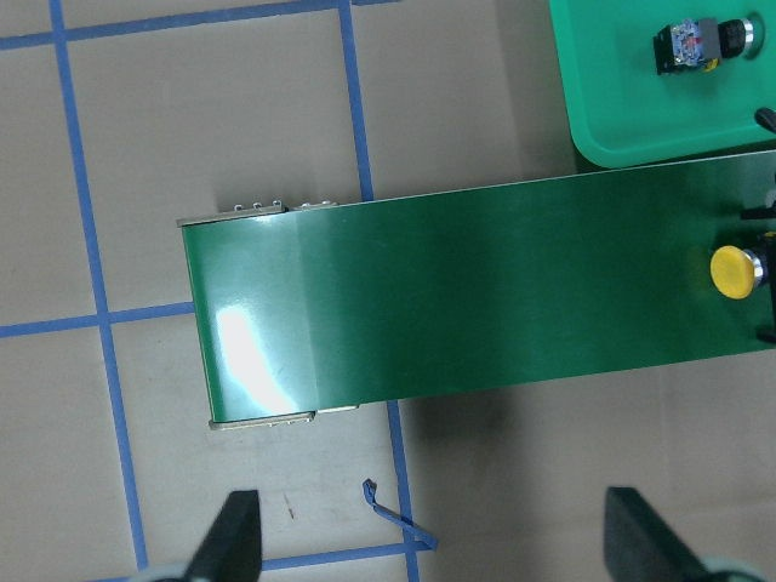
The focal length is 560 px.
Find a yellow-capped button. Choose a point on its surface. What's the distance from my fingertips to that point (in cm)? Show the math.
Where the fingertips would meet: at (434, 494), depth: about 16.0 cm
Yellow-capped button: at (734, 275), depth: about 39.2 cm
Forward = object depth - fingertip depth = 39.2 - 16.0 = 23.2 cm
Right of the fingertips: about 22.7 cm
Down from the fingertips: about -6.9 cm
Total distance = sqrt(forward^2 + right^2 + down^2) = sqrt(23.2^2 + 22.7^2 + (-6.9)^2) = 33.2 cm
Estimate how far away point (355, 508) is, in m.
0.500
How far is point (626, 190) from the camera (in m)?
0.410
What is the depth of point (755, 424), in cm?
50.1
